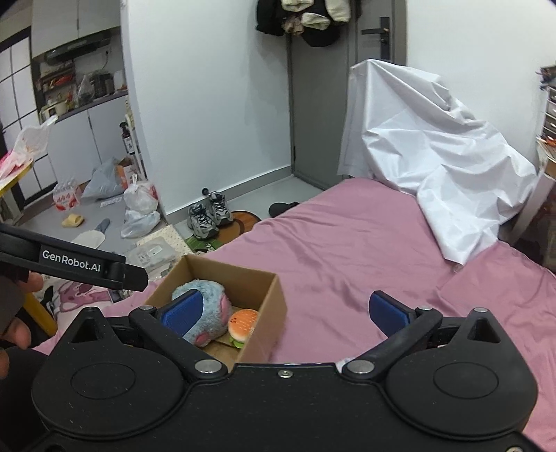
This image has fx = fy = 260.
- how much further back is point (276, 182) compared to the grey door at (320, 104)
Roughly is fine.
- 0.37 meters
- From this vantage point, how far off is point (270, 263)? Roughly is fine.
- 0.46 meters
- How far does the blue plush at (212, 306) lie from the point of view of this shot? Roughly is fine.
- 0.31 meters
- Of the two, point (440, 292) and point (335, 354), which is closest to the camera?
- Point (335, 354)
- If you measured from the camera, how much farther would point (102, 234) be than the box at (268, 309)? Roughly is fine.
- 1.01 meters
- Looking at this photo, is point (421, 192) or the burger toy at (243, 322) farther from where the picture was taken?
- Point (421, 192)
